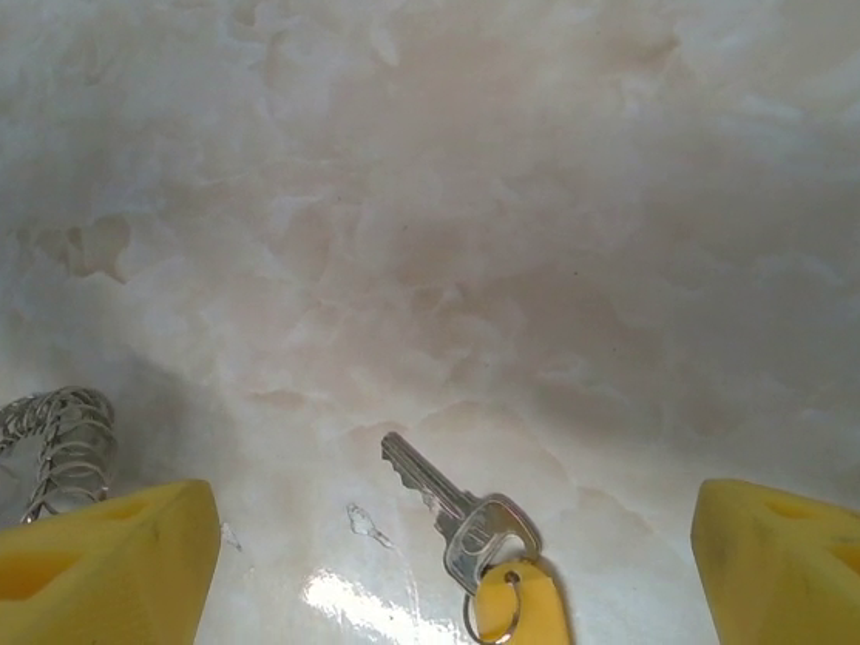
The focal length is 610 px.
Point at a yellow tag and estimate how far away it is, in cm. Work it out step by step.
Pixel: (542, 614)
Edge pixels: (476, 603), (562, 603)
Size in pixels = 562 - 476 = 86 px
Actual size ≈ 2.2 cm
Distance from the camera = focal length * actual size / size in pixels = 610 * 2.2 / 86 = 15.6 cm
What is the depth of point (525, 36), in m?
0.178
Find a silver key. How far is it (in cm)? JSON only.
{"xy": [474, 525], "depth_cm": 16.0}
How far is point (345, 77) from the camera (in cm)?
20.4
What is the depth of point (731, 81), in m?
0.151
